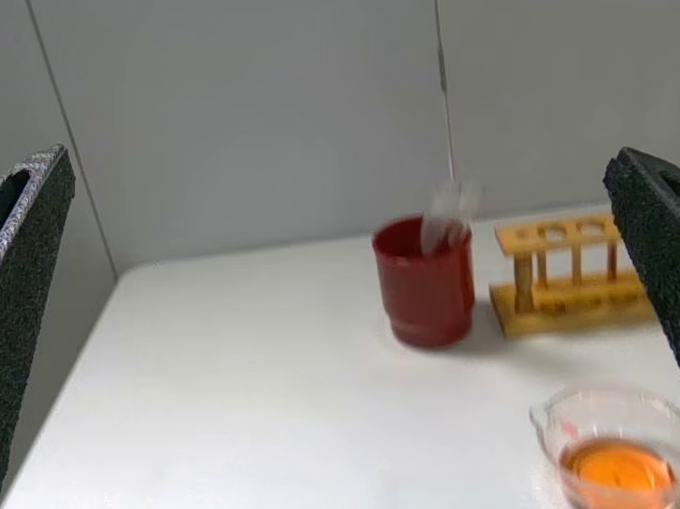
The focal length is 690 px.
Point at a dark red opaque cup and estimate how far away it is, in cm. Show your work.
Pixel: (426, 281)
Edge pixels: (419, 216), (428, 347)
Apparent span = √((428 - 419)² + (347 - 216)²) = 131 px
Physical span ≈ 11.2 cm
Depth = focal length · physical span / apparent span = 690 · 11.2 / 131 = 59.0 cm
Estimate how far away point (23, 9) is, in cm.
71.4
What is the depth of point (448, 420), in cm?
49.6
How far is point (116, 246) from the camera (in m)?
0.829
